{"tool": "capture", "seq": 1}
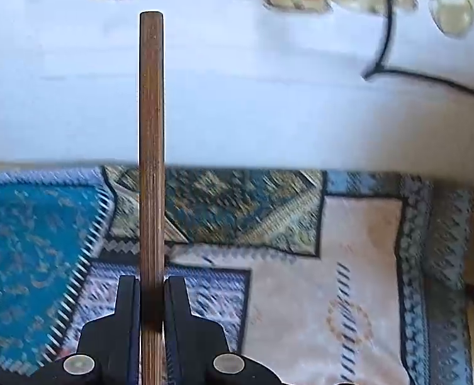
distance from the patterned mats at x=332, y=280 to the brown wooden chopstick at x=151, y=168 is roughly 0.33 metres
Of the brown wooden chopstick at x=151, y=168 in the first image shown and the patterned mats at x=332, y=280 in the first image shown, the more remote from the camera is the patterned mats.
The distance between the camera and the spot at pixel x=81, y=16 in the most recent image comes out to 0.30 metres.
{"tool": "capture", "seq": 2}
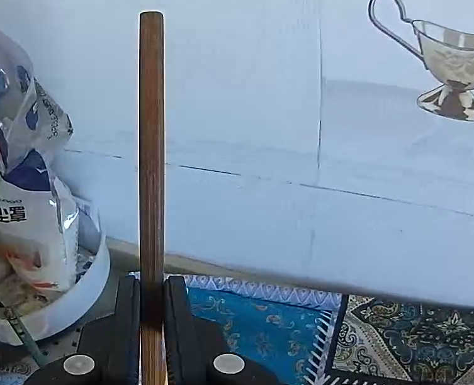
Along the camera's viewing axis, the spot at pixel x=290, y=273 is 0.39 metres out.
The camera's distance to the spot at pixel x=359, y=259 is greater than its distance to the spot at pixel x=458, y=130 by 0.10 metres.
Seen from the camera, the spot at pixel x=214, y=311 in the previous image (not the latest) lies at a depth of 0.37 metres.
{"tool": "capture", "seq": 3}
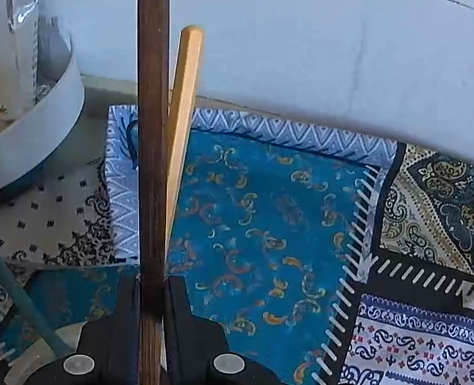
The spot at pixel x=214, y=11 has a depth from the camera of 0.26 metres.
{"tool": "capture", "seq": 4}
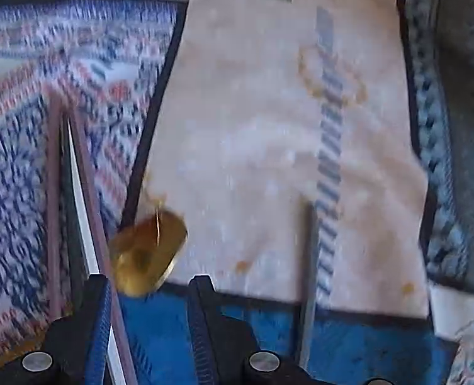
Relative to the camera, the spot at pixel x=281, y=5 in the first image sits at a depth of 0.29 metres.
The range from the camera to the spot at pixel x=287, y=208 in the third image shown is 0.31 metres.
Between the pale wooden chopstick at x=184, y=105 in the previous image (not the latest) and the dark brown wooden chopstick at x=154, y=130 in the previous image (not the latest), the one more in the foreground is the dark brown wooden chopstick.
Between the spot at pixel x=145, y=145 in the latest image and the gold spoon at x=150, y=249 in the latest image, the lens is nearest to the gold spoon at x=150, y=249 in the latest image.
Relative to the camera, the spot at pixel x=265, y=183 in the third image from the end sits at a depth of 0.34 metres.
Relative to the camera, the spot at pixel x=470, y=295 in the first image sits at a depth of 0.35 metres.
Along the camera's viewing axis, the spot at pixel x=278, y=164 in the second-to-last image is 0.33 metres out.
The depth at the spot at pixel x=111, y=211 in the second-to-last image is 0.26 metres.
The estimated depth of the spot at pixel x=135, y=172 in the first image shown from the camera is 0.42 metres.
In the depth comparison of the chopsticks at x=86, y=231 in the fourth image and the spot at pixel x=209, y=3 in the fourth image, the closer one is the chopsticks at x=86, y=231 in the fourth image.
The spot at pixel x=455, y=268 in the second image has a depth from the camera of 0.32 metres.
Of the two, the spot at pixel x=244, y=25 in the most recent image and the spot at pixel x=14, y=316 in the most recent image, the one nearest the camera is the spot at pixel x=14, y=316 in the most recent image.
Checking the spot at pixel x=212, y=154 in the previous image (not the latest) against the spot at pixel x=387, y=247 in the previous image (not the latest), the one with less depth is the spot at pixel x=387, y=247 in the previous image (not the latest).
